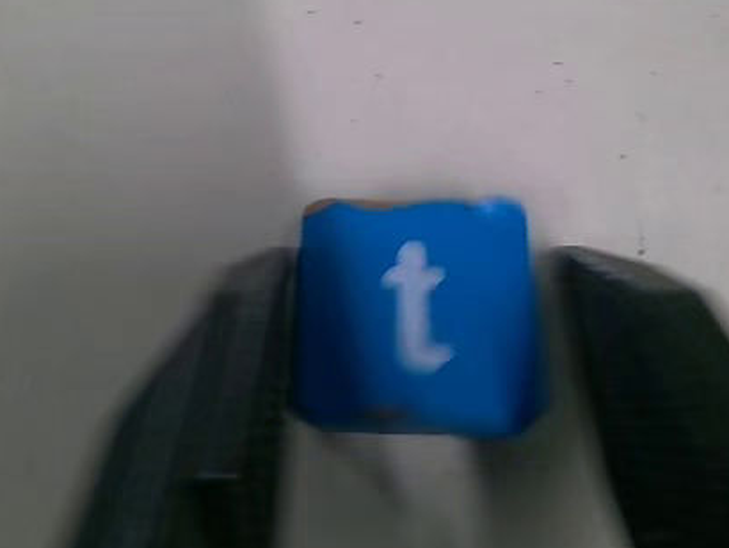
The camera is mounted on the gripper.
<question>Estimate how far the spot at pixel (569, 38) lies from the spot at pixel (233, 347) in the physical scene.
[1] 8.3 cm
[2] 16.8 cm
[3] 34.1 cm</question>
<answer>[1] 8.3 cm</answer>
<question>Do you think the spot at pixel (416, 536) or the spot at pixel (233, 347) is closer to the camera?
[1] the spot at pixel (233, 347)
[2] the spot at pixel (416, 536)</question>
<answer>[1] the spot at pixel (233, 347)</answer>
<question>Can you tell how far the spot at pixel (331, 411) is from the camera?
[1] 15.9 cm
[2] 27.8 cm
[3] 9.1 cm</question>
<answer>[3] 9.1 cm</answer>
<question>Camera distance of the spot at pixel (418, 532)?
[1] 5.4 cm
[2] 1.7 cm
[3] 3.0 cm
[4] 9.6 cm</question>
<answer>[4] 9.6 cm</answer>
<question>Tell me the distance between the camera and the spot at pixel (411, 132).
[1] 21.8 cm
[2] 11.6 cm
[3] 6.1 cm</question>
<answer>[2] 11.6 cm</answer>
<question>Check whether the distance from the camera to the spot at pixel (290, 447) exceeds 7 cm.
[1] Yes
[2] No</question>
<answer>[1] Yes</answer>
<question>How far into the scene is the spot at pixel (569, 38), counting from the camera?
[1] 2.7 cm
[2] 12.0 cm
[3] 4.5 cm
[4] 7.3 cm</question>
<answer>[2] 12.0 cm</answer>
